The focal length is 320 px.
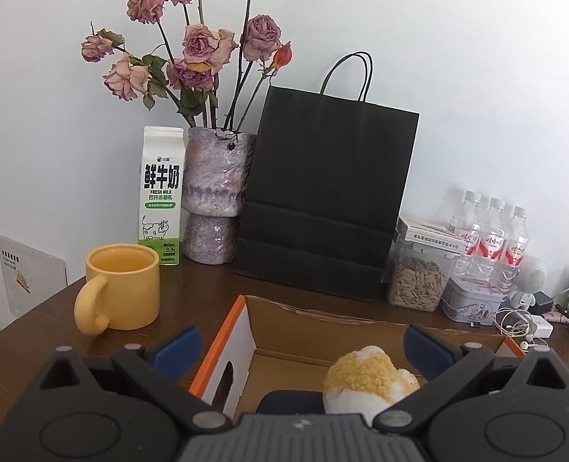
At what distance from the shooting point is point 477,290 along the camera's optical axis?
482 mm

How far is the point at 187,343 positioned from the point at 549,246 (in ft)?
2.59

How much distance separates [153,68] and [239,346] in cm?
48.3

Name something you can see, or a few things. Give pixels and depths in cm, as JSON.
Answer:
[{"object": "brown desk", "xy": [203, 301], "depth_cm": 44.2}]

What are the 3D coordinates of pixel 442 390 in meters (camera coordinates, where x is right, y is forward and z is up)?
(0.039, 0.065, -0.039)

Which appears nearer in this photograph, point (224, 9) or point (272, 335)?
point (272, 335)

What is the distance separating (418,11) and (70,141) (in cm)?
87.6

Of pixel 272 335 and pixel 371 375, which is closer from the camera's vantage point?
pixel 371 375

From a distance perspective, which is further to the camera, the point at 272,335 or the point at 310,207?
the point at 310,207

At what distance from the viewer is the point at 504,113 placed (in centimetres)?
51.3

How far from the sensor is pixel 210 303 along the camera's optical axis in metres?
0.44

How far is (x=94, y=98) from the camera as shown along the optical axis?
0.64 metres

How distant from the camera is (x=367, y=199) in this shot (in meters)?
0.49

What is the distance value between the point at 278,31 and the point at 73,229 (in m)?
0.71

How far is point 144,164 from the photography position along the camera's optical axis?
465mm

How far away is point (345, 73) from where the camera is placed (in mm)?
547

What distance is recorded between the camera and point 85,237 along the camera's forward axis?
28.76 inches

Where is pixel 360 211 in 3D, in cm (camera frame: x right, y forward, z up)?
(12.2, 50.1, 3.2)
